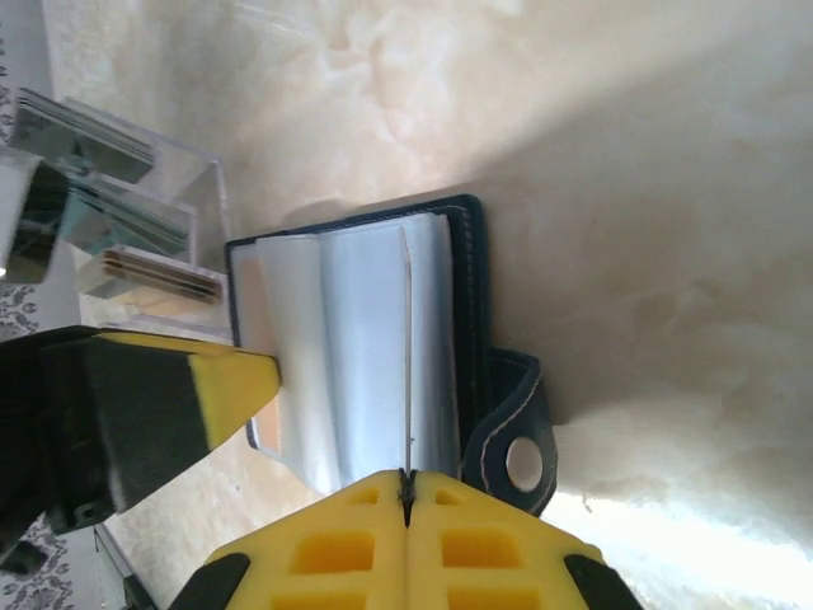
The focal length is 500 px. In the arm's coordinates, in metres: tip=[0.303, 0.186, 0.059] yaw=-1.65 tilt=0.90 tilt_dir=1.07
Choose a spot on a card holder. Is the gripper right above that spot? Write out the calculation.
Card holder: pixel (503, 416)
Where the gripper would land: (554, 436)
Offset right in the picture ≈ 0.005 m (as if seen from straight overhead; perspective puts the point's pixel left of the landing spot)
Offset up in the picture ≈ 0.012 m
Picture right, in the arm's axes = (cos(yaw), sin(yaw)) = (cos(-1.65), sin(-1.65)) = (-0.079, -0.997)
Picture up, in the arm's axes = (-sin(yaw), cos(yaw)) = (0.997, -0.079)
Move = offset right · picture right + offset up · picture up = 0.005 · (-0.079, -0.997) + 0.012 · (0.997, -0.079) = (0.012, -0.006) m
Target = tip + move = (0.303, 0.186) + (0.012, -0.006) = (0.315, 0.180) m
Distance to move = √(0.012² + (-0.006)²) = 0.013 m
Lined up (within 0.02 m)? 0.013 < 0.02, so yes
